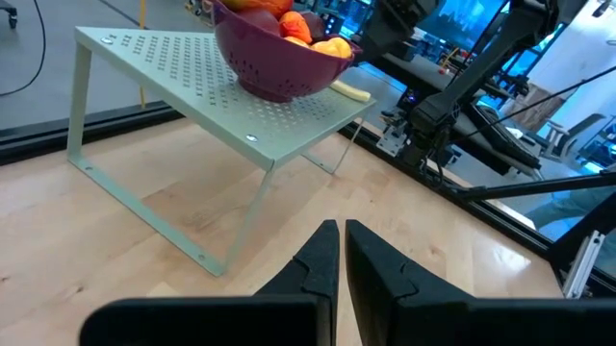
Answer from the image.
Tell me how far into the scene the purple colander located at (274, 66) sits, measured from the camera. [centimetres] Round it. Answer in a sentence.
It's roughly 27 cm from the lens.
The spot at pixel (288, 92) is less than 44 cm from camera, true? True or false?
True
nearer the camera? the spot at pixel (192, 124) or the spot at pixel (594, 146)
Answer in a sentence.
That's the spot at pixel (192, 124).
